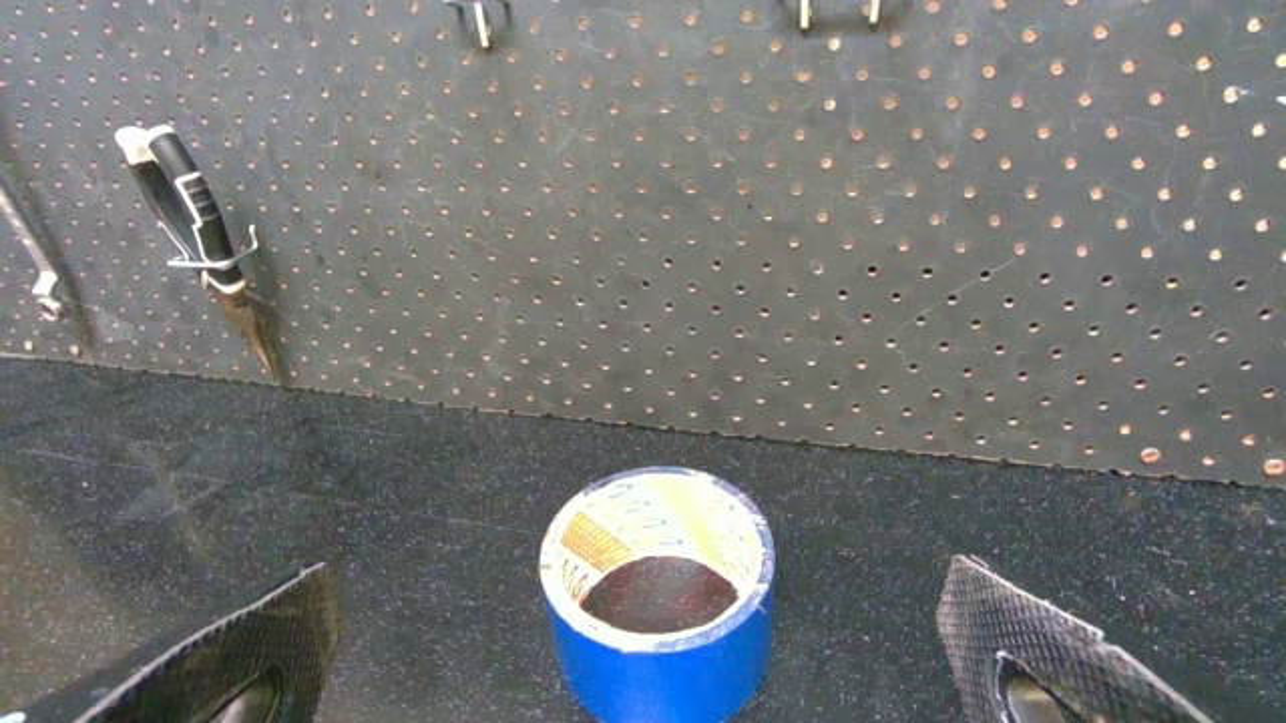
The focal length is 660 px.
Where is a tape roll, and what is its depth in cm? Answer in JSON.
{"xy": [654, 515], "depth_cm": 29.3}
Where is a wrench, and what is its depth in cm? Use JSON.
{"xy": [51, 304], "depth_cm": 49.0}
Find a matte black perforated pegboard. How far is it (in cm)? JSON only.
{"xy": [905, 233], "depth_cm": 31.7}
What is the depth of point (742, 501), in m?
0.265
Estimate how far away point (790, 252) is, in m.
0.335
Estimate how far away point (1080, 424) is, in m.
0.334
